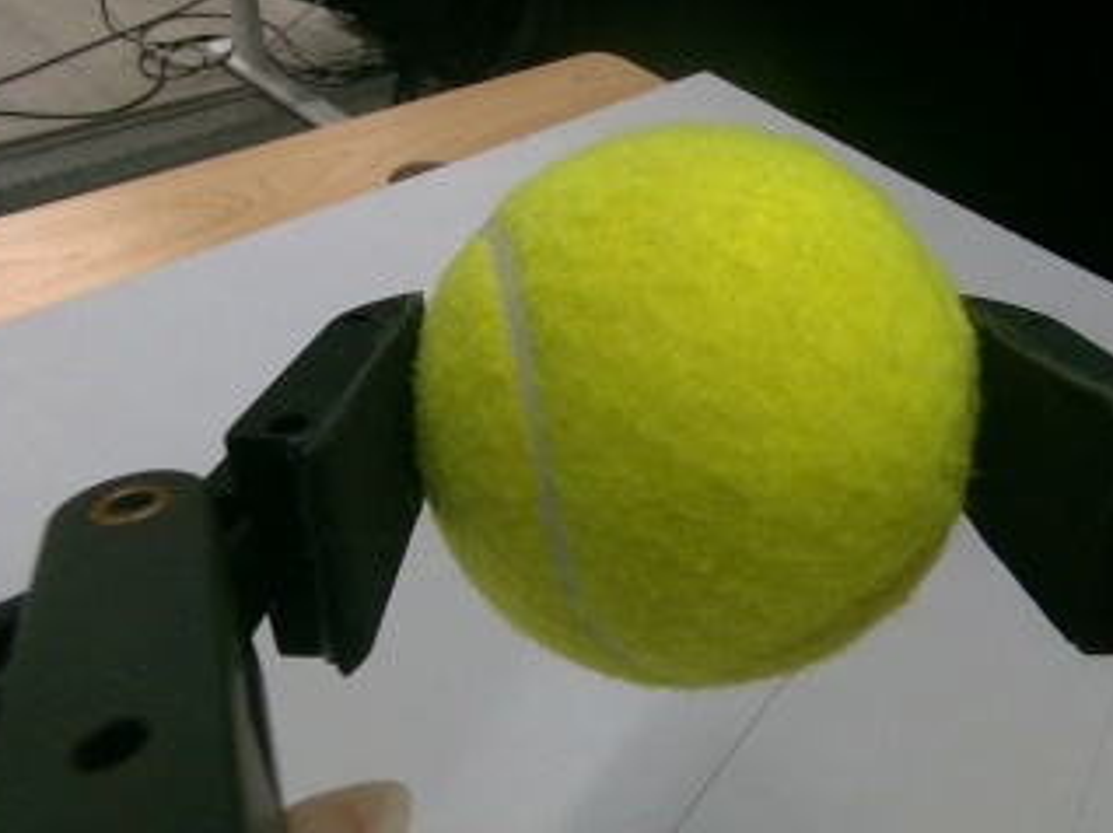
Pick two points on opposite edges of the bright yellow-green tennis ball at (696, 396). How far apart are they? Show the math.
Real size ≈ 5.4 cm
Endpoints: (696, 127), (696, 684)
Size in the image = 684 − 127 = 557 px
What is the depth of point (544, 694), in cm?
22.8
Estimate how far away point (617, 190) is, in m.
0.067
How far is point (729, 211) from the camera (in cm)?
6.5
